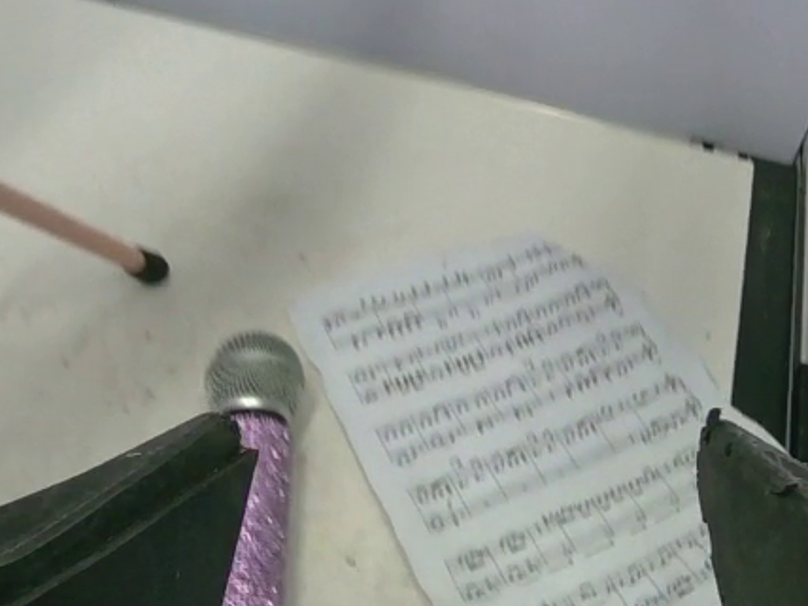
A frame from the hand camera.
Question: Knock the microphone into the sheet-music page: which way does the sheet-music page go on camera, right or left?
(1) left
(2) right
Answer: (2) right

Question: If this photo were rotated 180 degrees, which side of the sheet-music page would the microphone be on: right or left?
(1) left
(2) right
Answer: (2) right

